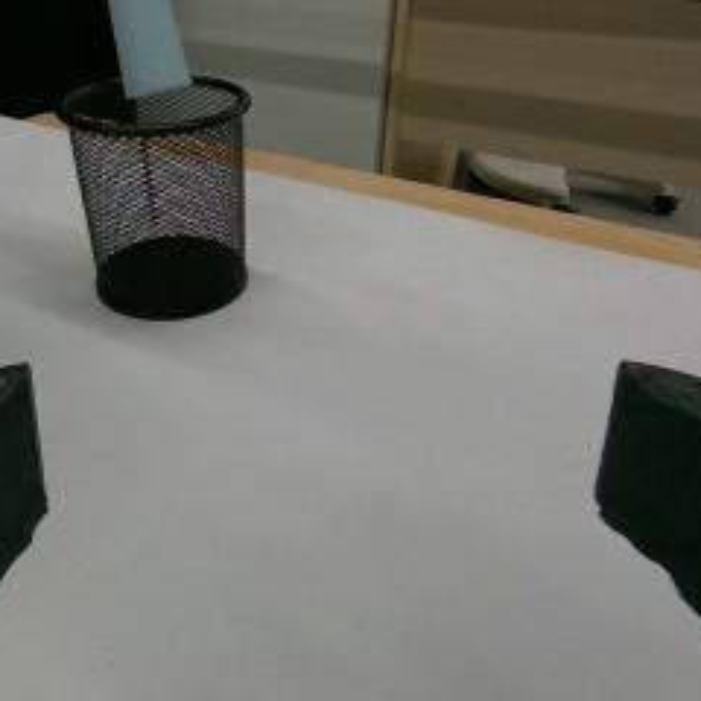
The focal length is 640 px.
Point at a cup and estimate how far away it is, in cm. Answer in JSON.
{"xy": [162, 200], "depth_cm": 28.6}
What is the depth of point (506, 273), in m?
0.355
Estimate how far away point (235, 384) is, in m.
0.277
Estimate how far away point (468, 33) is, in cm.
130.0
